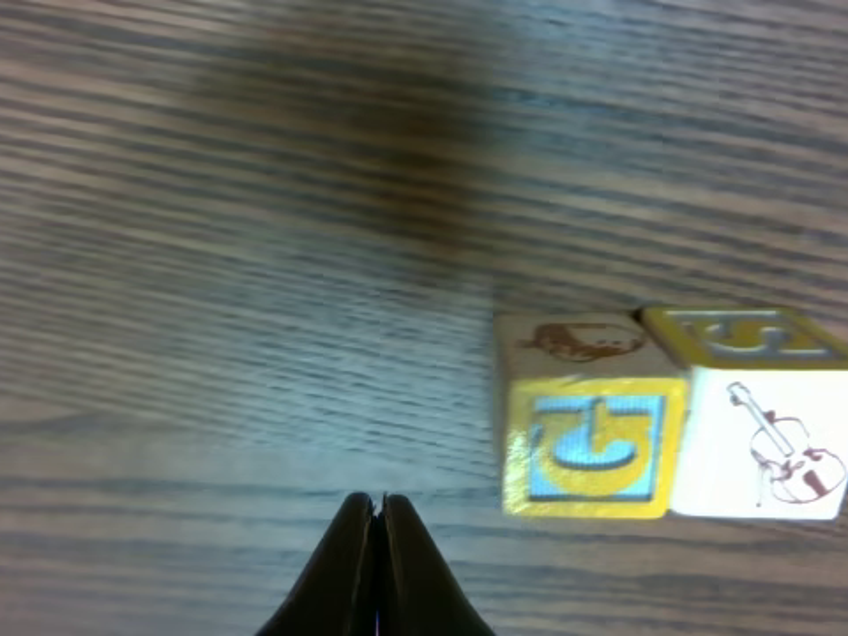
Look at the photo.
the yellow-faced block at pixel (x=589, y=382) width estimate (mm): 31
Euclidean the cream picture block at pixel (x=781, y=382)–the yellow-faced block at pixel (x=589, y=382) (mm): 31
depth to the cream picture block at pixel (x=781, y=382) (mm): 93
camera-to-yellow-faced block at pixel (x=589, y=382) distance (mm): 96
